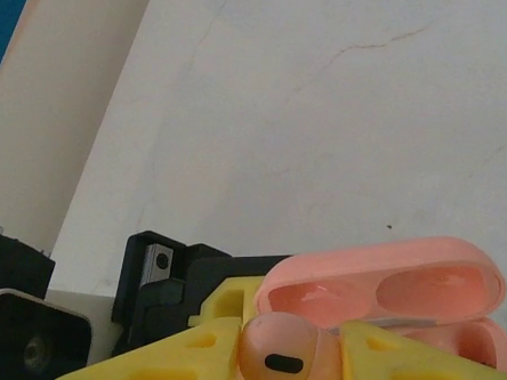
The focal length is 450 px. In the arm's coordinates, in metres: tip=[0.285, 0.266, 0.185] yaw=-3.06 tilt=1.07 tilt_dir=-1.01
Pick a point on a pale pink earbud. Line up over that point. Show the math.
Pale pink earbud: pixel (287, 355)
Where the gripper would land: (293, 341)
Offset right in the picture ≈ 0.006 m
Offset up in the picture ≈ -0.002 m
Picture right, in the arm's axes = (cos(yaw), sin(yaw)) = (cos(-3.06), sin(-3.06)) = (-0.997, -0.082)
Picture up, in the arm's axes = (-sin(yaw), cos(yaw)) = (0.082, -0.997)
Move = offset right · picture right + offset up · picture up = 0.006 · (-0.997, -0.082) + (-0.002) · (0.082, -0.997) = (-0.006, 0.002) m
Target = tip + move = (0.285, 0.266) + (-0.006, 0.002) = (0.279, 0.268) m
Length of the move = √((-0.006)² + 0.002²) = 0.006 m
Lined up before moving (within 0.02 m)? 0.006 < 0.02, so yes
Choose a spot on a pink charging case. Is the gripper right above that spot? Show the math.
Pink charging case: pixel (432, 289)
Where the gripper would land: (293, 341)
Offset right in the picture ≈ 0.019 m
Offset up in the picture ≈ 0.013 m
Picture right, in the arm's axes = (cos(yaw), sin(yaw)) = (cos(-3.06), sin(-3.06)) = (-0.997, -0.082)
Picture up, in the arm's axes = (-sin(yaw), cos(yaw)) = (0.082, -0.997)
Move = offset right · picture right + offset up · picture up = 0.019 · (-0.997, -0.082) + 0.013 · (0.082, -0.997) = (-0.018, -0.015) m
Target = tip + move = (0.285, 0.266) + (-0.018, -0.015) = (0.267, 0.251) m
Length of the move = √((-0.018)² + (-0.015)²) = 0.023 m
Lined up (within 0.02 m)? 0.023 ≥ 0.02, so no
